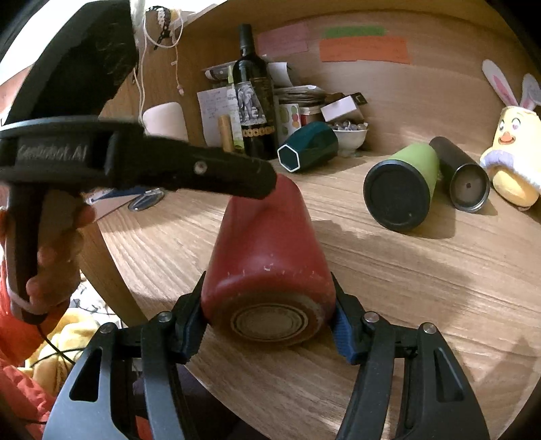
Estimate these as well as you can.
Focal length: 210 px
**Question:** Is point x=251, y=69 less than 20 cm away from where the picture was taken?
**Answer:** no

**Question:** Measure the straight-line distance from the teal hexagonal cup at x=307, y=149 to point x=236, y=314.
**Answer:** 27.0 cm

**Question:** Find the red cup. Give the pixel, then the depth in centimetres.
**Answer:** x=267, y=250, 8.0 cm

